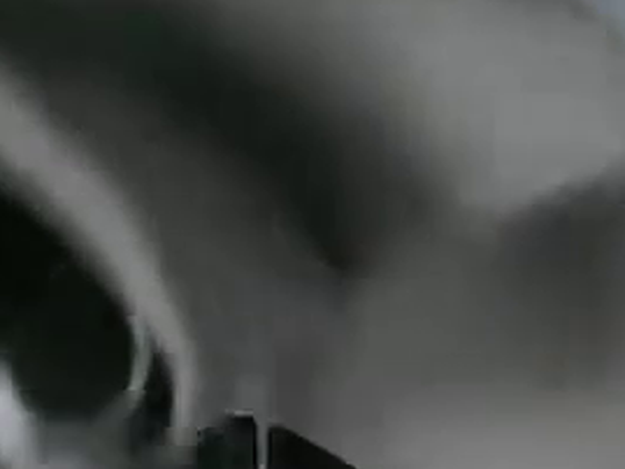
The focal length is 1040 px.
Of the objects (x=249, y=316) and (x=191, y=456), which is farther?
(x=249, y=316)

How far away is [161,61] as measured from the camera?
13.3cm

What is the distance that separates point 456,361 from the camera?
14.9 centimetres

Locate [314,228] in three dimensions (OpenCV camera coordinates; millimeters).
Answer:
(0, -1, 143)

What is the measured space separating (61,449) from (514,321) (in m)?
0.068

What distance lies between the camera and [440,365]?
0.492ft

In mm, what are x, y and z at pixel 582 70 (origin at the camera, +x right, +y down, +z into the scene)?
(32, -19, 125)

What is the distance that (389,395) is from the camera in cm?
15.3

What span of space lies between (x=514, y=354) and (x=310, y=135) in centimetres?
4.3

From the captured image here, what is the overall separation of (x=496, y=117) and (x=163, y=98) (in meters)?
0.042

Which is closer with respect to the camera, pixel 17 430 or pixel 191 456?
pixel 191 456

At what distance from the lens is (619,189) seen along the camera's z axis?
0.430ft

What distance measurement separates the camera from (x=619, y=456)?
0.155 metres

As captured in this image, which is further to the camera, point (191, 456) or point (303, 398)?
point (303, 398)

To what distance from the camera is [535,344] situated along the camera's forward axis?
0.479ft

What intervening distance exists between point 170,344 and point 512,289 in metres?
0.047

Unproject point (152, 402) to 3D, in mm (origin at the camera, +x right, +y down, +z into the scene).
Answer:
(-23, 24, 148)

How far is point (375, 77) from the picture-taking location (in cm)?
12.7

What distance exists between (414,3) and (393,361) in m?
0.052

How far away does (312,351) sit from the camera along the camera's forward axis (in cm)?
14.9
